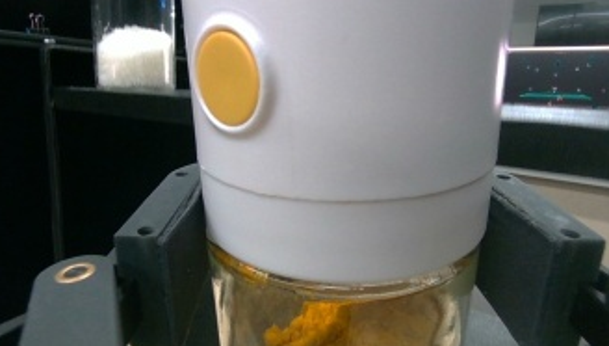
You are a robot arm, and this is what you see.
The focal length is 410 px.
Input: How far does the camera sit from the surface at (x=478, y=43) in cm? Digits only.
Output: 6.1
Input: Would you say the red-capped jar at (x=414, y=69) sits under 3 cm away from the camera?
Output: red-capped jar not found
Input: How far off is the jar at (x=349, y=181) from whoever took this picture in cm? Digits only.
Output: 6.2
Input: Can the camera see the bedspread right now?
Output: no
Input: The surface at (x=160, y=134) — depth in cm? Digits only.
Output: 133.0
